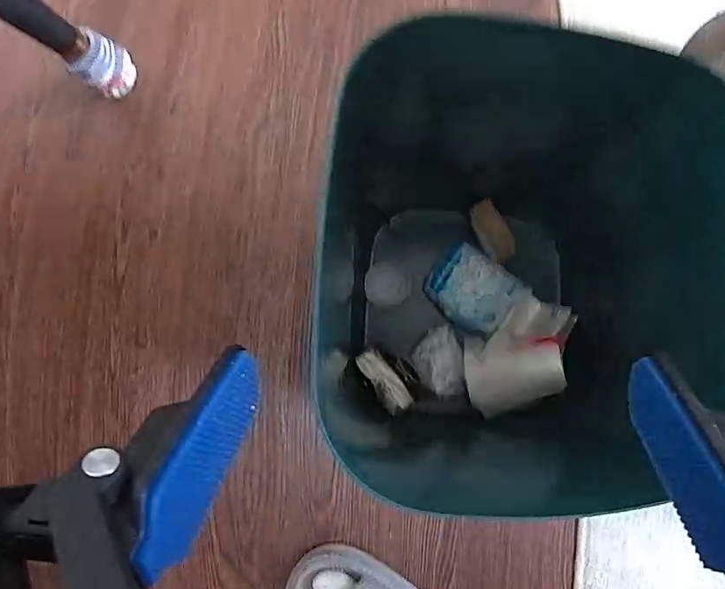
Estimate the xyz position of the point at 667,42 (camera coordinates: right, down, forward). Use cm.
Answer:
(36.7, -29.9, 52.3)

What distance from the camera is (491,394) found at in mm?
437

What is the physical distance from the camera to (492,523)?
18.41 inches

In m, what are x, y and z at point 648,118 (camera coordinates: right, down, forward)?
(0.170, -0.102, 0.276)

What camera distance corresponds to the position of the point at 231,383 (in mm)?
111

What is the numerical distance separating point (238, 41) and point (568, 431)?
1.633 ft

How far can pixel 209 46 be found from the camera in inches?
20.73

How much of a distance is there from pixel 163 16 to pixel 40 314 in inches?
14.00

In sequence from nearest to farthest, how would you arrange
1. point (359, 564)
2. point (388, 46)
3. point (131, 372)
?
point (388, 46) < point (359, 564) < point (131, 372)

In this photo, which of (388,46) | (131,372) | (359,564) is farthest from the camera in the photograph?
(131,372)

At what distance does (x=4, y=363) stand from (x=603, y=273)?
1.960 ft

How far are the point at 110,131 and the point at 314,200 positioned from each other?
0.242 metres

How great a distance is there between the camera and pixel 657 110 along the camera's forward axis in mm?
266

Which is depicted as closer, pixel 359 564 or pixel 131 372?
pixel 359 564

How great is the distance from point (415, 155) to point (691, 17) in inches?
18.83

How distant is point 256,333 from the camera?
49.1 cm

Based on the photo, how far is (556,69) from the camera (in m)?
0.254

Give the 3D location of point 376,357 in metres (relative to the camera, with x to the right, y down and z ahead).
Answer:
(0.010, 0.048, 0.415)

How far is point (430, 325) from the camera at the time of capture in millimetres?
483

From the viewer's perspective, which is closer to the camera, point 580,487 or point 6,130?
point 580,487

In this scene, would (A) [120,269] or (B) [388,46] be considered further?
(A) [120,269]

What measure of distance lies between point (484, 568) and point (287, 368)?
0.266m

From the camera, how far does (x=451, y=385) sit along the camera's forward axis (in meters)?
0.447
